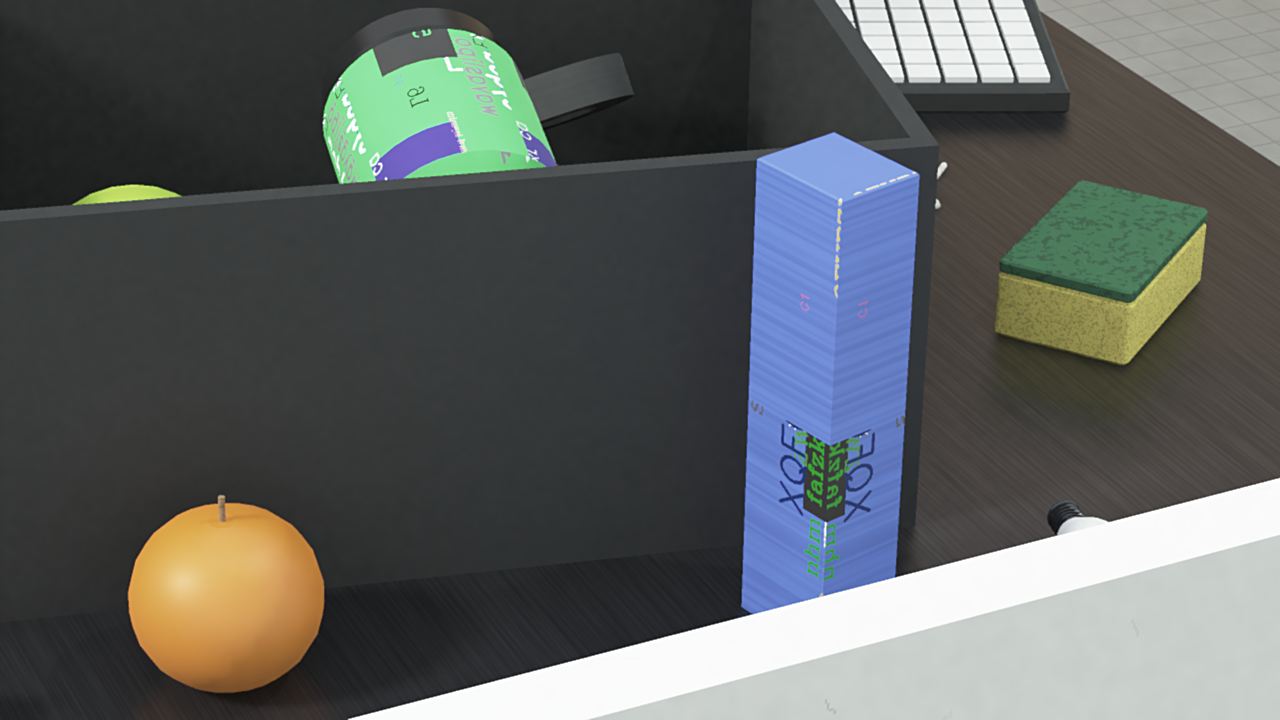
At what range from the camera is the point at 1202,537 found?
71.5 cm

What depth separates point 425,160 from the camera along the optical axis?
121.5 centimetres

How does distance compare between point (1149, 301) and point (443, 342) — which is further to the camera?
point (1149, 301)

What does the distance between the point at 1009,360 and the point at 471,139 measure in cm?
33.2

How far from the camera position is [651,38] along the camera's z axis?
147.0 cm

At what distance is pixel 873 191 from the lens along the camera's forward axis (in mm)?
1150

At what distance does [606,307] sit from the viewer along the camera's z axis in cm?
124.1

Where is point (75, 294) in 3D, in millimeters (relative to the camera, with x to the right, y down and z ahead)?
(-207, -24, 1190)

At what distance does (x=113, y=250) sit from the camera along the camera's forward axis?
1185 mm

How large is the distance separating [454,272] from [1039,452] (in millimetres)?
293

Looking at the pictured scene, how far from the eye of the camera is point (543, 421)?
1258 mm

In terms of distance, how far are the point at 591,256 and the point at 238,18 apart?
27.3cm

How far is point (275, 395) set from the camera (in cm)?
122.7

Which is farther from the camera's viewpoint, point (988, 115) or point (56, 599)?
point (988, 115)

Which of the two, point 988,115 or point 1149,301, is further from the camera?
point 988,115

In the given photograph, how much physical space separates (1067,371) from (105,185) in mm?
435

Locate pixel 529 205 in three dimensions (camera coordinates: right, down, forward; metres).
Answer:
(-0.041, -0.058, 1.213)
